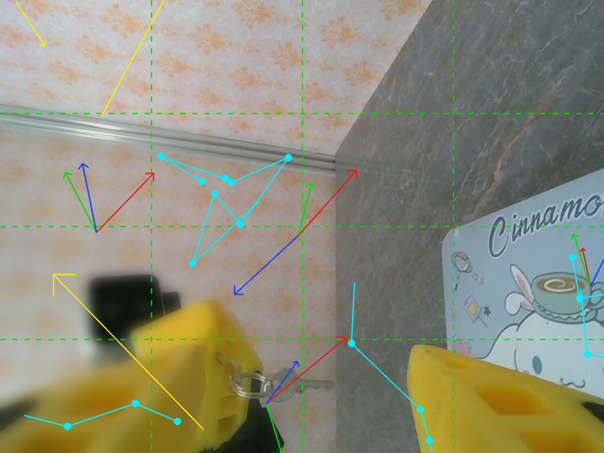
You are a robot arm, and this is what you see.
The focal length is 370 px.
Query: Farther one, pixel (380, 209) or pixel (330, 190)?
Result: pixel (330, 190)
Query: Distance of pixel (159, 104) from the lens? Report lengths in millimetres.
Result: around 716 mm
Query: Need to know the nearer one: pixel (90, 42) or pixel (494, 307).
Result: pixel (494, 307)
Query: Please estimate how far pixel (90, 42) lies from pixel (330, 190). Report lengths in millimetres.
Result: around 543 mm
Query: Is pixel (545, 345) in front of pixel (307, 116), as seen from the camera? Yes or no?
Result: yes
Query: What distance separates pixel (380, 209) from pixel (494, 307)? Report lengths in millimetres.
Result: around 357 mm
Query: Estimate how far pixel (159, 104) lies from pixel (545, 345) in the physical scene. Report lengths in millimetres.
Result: around 733 mm
